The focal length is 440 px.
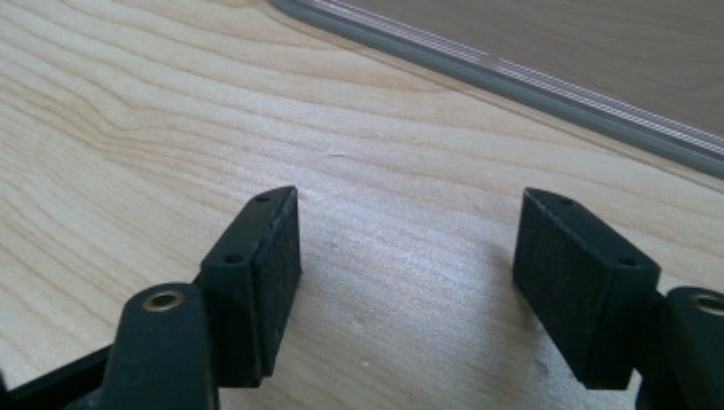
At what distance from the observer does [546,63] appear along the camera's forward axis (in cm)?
14.0

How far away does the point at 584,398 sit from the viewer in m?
0.092

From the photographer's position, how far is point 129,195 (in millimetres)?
119

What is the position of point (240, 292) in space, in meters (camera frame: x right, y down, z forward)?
(-0.017, 0.012, 0.061)

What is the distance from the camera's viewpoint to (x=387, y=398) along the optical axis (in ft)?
0.304

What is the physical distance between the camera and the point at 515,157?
0.123 m

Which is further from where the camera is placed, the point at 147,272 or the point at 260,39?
the point at 260,39

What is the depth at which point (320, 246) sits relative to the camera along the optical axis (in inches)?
4.37

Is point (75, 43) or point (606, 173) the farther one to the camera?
point (75, 43)

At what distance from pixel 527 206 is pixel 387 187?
0.136 feet

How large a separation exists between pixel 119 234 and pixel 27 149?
0.044 meters

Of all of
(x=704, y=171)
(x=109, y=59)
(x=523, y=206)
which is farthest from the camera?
(x=109, y=59)

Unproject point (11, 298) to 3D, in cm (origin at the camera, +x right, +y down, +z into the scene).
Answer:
(-8.4, 2.2, 10.6)

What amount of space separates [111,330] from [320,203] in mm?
57

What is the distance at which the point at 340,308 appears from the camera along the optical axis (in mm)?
103

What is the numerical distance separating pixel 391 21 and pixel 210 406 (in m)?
0.137

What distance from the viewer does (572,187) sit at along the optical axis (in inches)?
4.64

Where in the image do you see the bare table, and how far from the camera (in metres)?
(99,117), 0.134 metres
